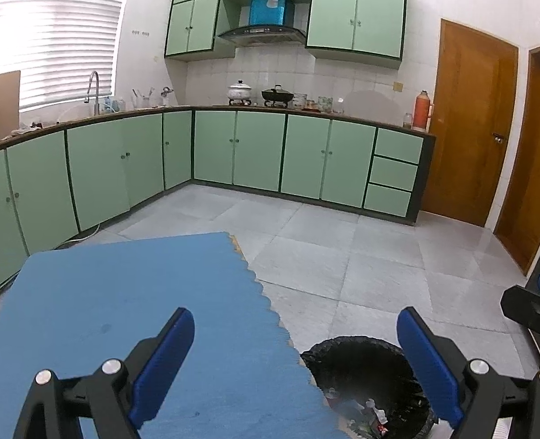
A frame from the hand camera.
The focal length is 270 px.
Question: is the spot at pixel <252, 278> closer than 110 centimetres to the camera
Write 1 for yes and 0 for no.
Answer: 1

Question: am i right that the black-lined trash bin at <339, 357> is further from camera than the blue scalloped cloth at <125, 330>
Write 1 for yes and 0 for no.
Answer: 1

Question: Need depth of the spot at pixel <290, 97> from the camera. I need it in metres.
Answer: 2.290 metres

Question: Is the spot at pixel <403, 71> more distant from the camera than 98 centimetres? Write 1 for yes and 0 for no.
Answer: 1

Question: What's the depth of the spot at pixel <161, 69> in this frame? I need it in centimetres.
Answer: 243.6 centimetres

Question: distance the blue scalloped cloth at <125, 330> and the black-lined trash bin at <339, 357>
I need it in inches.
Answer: 20.0 inches

